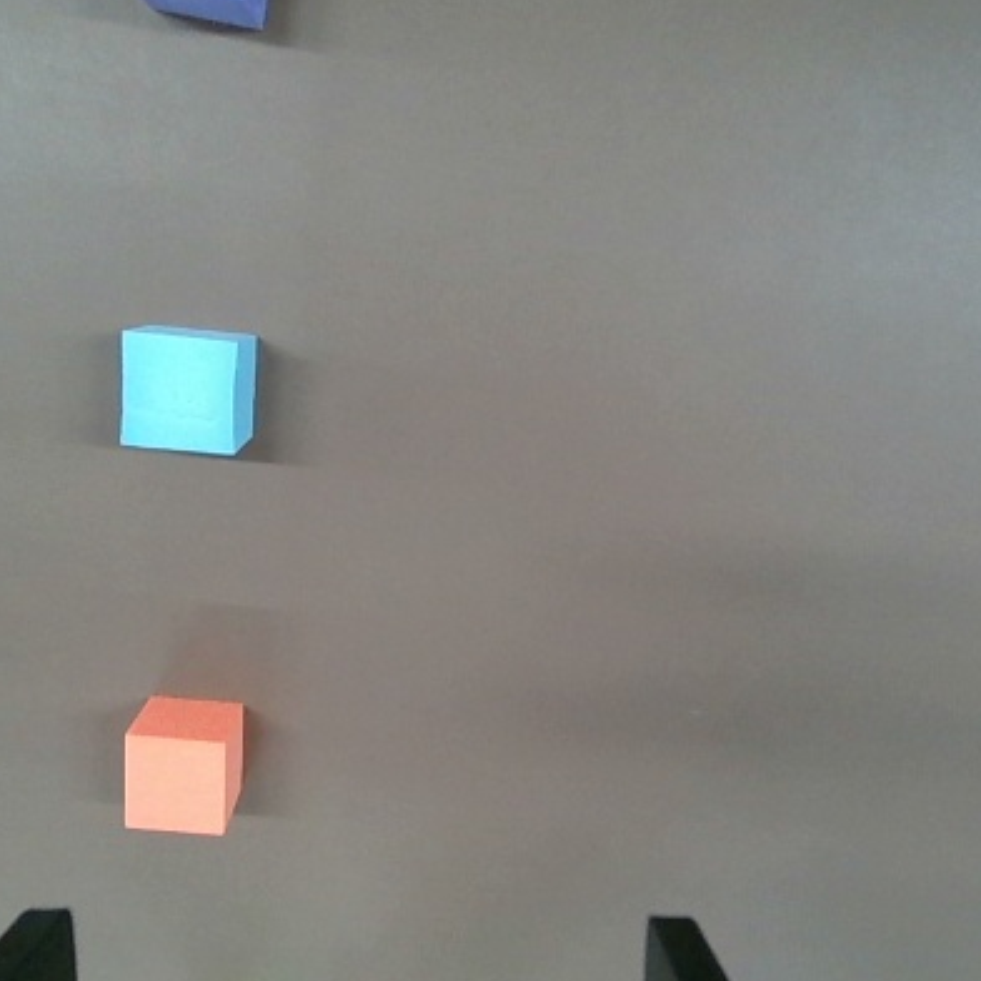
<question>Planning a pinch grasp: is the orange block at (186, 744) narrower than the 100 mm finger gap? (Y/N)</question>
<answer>Y.</answer>
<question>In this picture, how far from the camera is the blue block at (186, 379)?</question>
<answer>Around 504 mm.</answer>
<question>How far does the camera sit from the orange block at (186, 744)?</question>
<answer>Around 569 mm.</answer>
